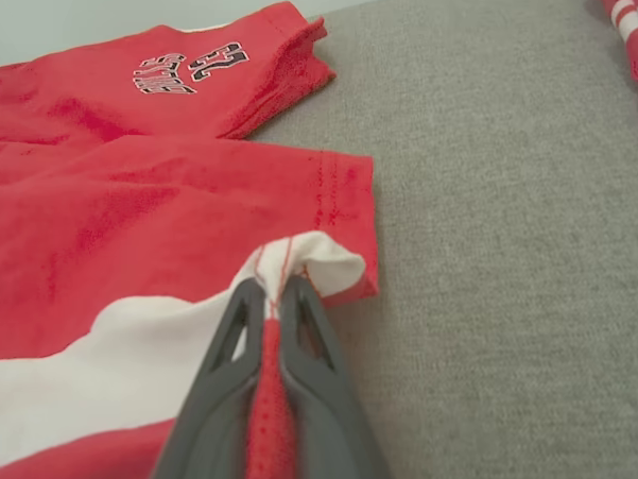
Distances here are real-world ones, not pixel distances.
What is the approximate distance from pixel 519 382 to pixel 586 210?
6.6 centimetres

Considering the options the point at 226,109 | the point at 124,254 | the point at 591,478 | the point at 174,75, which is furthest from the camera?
the point at 174,75

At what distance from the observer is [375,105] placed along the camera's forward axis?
0.792 ft

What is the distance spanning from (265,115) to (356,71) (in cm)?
5.5

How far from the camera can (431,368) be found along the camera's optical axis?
14.1 centimetres

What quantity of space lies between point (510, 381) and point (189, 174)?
12.2 cm

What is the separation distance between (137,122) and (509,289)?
180 mm

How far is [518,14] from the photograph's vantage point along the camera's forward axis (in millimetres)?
281

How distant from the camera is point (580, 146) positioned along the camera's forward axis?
0.621 ft

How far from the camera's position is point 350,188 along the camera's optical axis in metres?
0.183

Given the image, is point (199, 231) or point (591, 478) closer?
point (591, 478)

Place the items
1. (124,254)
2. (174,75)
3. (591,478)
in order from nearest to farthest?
1. (591,478)
2. (124,254)
3. (174,75)

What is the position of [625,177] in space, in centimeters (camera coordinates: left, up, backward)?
(-9.9, 2.0, -17.3)

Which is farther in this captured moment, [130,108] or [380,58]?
[380,58]

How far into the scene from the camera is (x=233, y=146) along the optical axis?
191 millimetres

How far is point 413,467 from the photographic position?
0.407 feet

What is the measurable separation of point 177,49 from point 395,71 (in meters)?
0.124

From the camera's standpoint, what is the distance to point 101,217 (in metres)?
0.165

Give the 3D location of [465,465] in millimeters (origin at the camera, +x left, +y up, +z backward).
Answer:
(-35, -54, -121)

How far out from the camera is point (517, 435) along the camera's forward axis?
0.406ft

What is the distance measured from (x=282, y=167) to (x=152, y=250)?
56 mm

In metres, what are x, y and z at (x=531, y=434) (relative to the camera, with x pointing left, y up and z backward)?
(-0.051, -0.047, -0.123)

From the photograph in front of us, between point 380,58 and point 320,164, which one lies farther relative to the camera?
point 380,58
